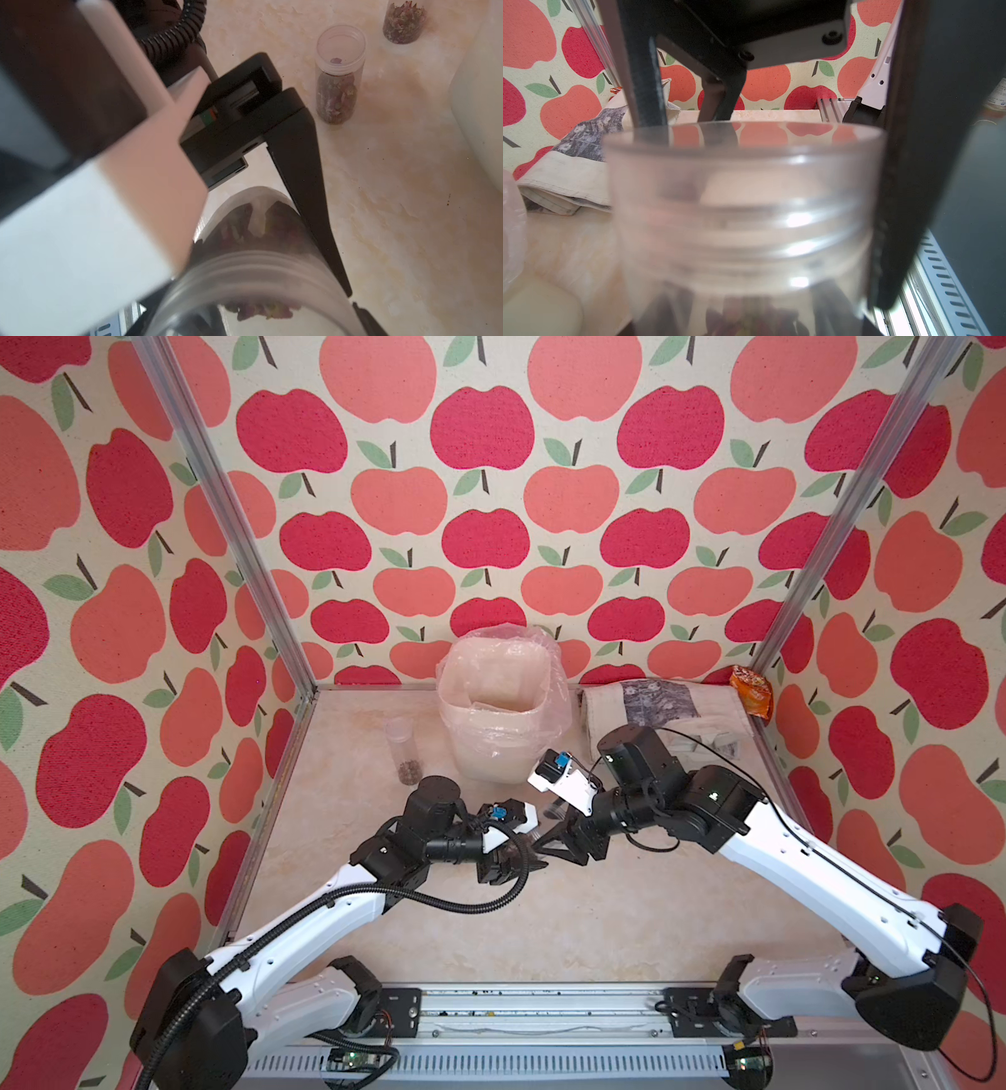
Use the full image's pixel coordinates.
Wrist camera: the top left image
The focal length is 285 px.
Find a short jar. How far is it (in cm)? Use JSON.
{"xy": [340, 73], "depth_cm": 31.1}
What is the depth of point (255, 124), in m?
0.110
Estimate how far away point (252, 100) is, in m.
0.117
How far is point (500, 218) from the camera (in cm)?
32.0
